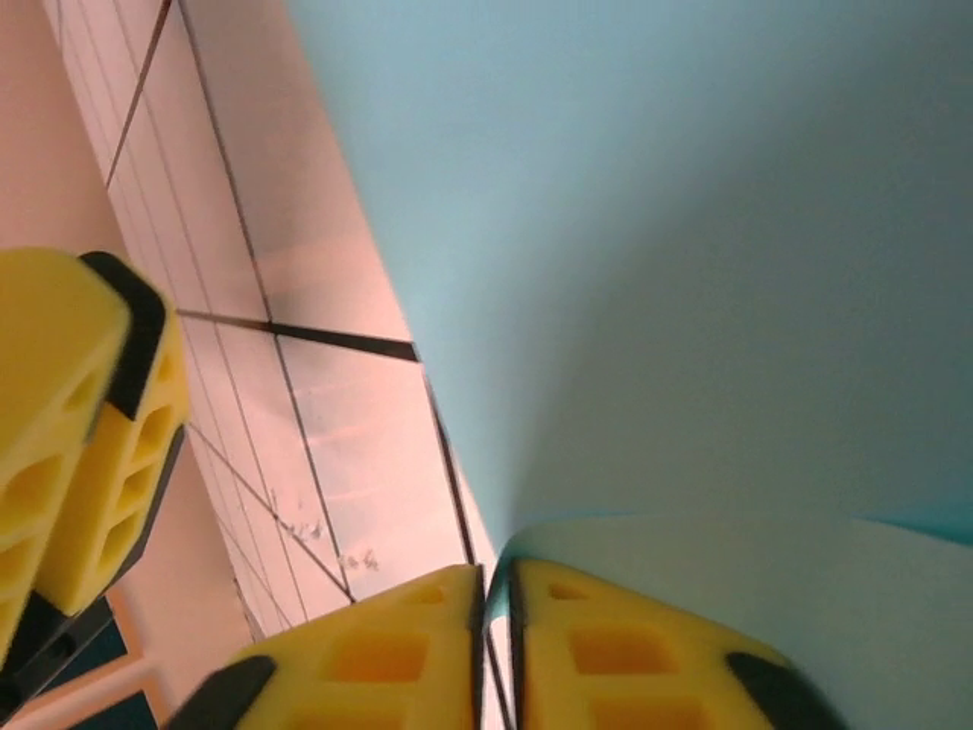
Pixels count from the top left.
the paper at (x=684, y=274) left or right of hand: Right.
